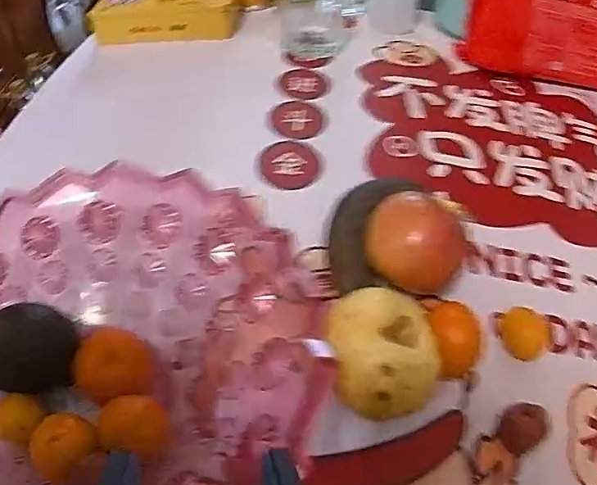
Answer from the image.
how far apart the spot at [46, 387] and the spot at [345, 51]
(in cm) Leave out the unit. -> 49.1
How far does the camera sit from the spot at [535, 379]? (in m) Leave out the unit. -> 0.305
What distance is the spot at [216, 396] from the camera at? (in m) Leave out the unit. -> 0.276
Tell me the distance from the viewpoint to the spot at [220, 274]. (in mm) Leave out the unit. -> 300
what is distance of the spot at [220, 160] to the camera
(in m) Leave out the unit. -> 0.429
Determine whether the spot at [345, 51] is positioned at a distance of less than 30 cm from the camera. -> no
